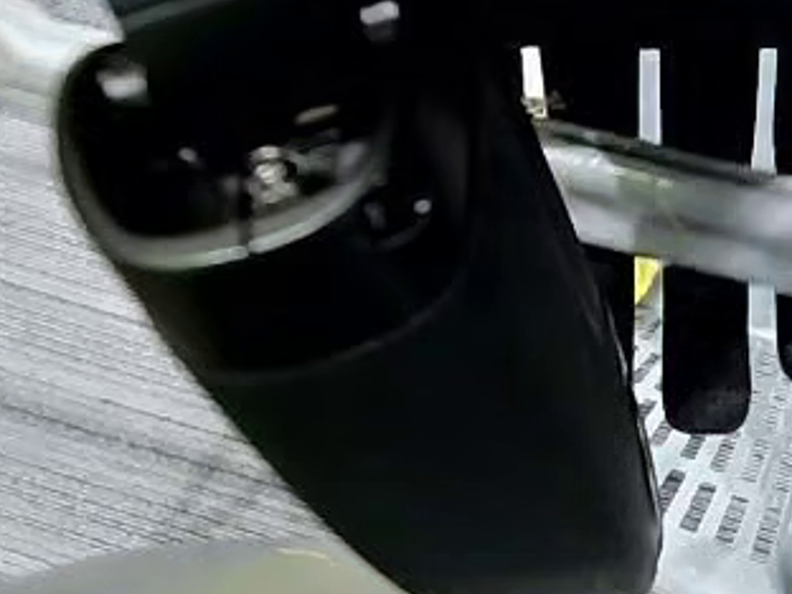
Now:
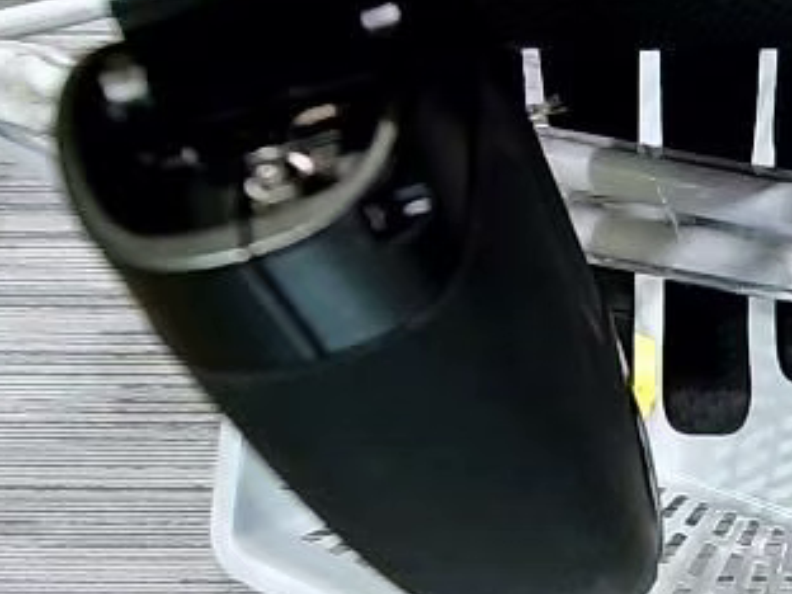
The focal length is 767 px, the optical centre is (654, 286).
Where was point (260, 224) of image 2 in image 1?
on the gripper
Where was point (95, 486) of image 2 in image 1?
[56, 296]
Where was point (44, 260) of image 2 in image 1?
hidden
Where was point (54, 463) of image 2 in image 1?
[28, 266]
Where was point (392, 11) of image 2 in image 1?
on the gripper
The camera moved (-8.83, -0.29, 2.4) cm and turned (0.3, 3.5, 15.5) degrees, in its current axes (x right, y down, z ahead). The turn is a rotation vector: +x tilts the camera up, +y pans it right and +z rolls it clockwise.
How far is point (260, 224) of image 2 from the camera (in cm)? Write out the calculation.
Match in image 1: it moves with the camera, so can't triangulate
Depth ~ 4.7 cm
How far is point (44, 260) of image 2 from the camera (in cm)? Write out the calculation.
Match in image 1: hidden, so can't triangulate
Depth ~ 63.0 cm
